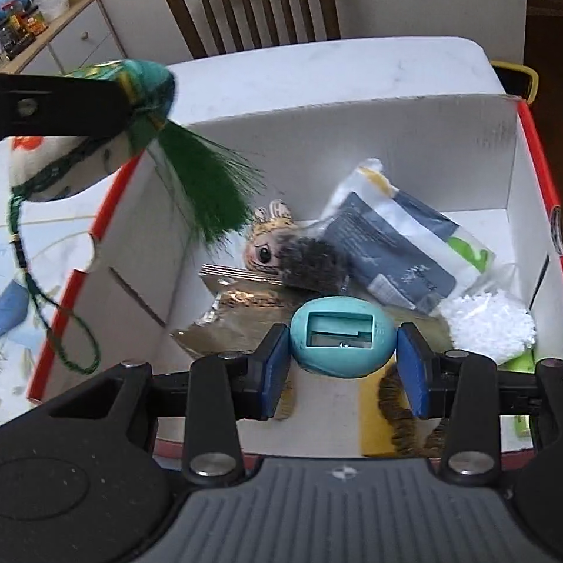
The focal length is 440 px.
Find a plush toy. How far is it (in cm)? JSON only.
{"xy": [47, 167], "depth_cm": 11.5}
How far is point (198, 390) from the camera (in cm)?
7.8
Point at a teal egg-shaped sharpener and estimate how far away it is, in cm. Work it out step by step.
Position in the image: (342, 337)
Edges: (343, 296), (343, 377)
Apparent span = 377 − 296 = 81 px
Real span ≈ 2.7 cm
Depth = focal length × real span / apparent span = 440 × 2.7 / 81 = 14.7 cm
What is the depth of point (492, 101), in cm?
26.4
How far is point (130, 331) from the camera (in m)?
0.281
